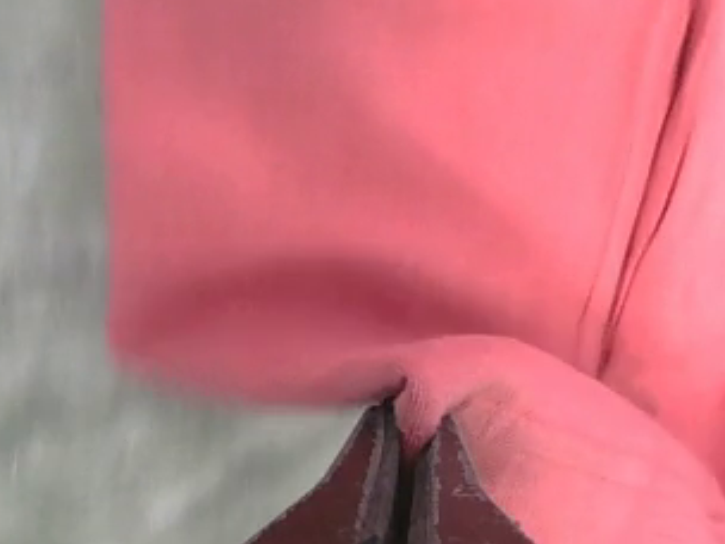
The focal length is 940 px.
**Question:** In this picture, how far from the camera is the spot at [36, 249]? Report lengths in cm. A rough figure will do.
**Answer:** 19 cm.

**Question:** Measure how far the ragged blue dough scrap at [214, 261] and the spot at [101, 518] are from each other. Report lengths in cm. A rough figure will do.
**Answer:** I don't see any ragged blue dough scrap in this image.

